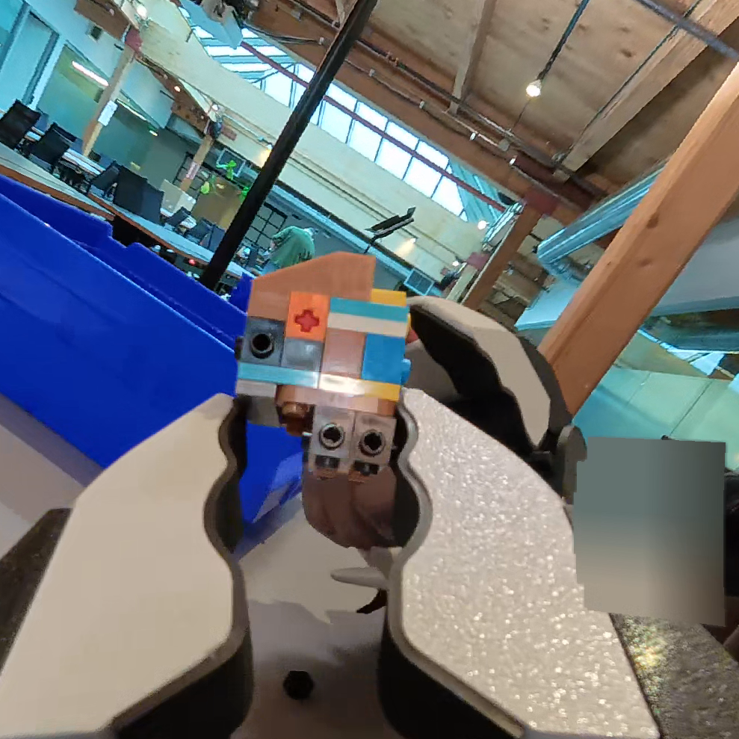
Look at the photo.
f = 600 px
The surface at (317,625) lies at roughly 12 in from the camera.
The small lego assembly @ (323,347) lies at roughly 5 in from the camera.
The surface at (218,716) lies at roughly 3 in from the camera.
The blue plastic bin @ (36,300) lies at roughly 13 in from the camera.
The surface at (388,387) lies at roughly 5 in from the camera.
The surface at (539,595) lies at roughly 3 in from the camera.
